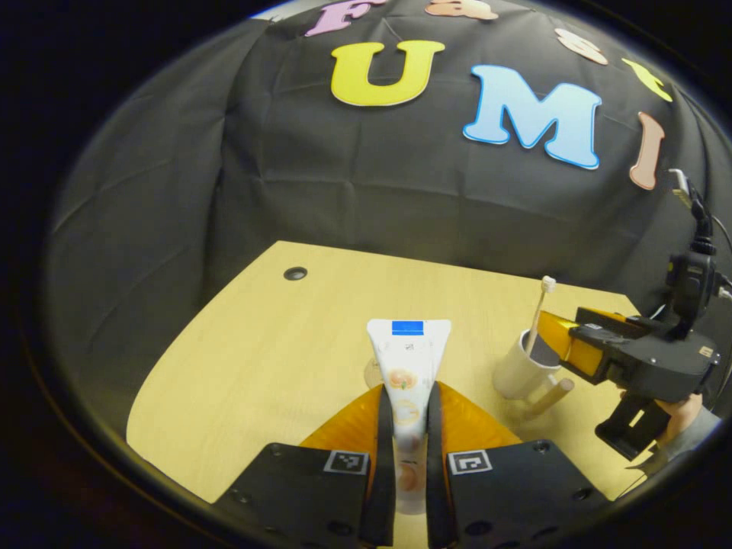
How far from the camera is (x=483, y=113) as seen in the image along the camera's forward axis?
1.612 ft

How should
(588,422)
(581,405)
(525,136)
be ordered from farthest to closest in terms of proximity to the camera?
(525,136) > (581,405) > (588,422)

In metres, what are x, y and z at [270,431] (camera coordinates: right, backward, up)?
(-0.149, -0.257, -0.241)

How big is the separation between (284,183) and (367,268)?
472 millimetres

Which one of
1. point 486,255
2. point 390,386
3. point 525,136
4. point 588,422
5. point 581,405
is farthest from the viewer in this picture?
point 486,255

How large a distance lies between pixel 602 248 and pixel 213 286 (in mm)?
1560

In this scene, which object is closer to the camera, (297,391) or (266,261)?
(297,391)

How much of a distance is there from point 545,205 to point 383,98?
24.37 inches

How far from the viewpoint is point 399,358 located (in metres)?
0.121

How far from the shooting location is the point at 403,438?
10.2 cm

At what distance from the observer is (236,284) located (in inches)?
22.58

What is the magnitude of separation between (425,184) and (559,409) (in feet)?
2.370

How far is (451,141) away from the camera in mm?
575

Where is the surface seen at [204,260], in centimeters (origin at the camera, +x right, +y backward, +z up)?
(-69.9, -88.2, 7.2)

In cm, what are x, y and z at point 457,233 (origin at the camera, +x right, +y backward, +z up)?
(27.8, -70.9, 14.6)

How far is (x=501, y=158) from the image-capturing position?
0.542 m

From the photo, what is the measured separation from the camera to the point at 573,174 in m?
0.467

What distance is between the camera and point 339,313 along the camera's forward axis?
502 millimetres

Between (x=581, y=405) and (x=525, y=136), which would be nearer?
(x=581, y=405)

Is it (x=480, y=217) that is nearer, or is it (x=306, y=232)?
(x=480, y=217)

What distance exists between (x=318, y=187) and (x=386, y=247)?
329 millimetres

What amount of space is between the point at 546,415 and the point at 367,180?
808mm

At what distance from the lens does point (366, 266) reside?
66.8cm
